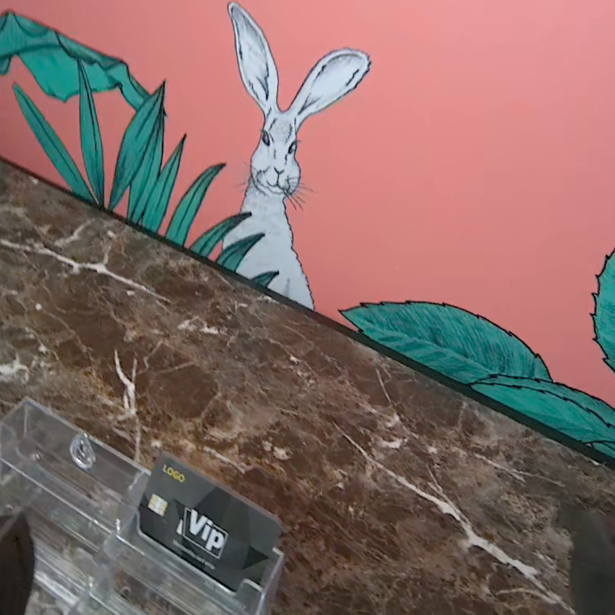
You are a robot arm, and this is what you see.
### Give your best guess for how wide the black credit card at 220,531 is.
Just about 5 centimetres.

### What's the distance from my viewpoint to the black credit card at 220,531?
Approximately 32 centimetres.

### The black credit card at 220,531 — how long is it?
It's 9 centimetres long.

